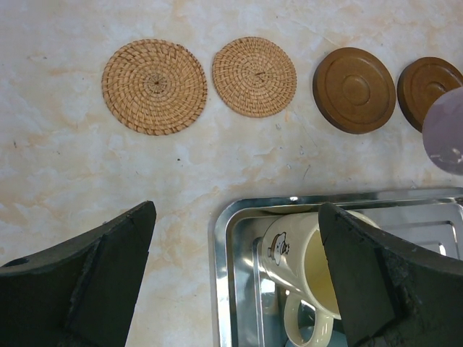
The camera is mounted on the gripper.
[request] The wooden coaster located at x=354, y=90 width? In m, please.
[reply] Around 0.108 metres, I'd say.
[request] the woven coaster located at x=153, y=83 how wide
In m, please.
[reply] My estimate is 0.106 metres.
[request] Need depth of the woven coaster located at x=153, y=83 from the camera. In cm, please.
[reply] Roughly 29.5 centimetres from the viewpoint.
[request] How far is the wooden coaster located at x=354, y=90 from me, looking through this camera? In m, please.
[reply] Looks like 0.345 metres.
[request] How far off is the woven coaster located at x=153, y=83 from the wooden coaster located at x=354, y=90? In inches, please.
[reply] 9.4 inches or so.
